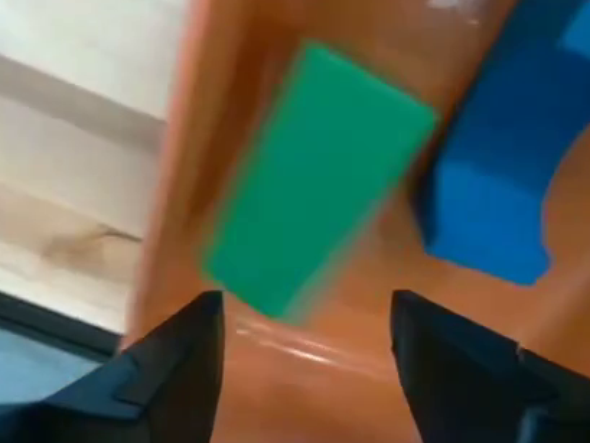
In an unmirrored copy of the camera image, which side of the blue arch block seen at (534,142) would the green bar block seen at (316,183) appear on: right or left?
Left.
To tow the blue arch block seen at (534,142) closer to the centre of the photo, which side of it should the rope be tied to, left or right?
Left.
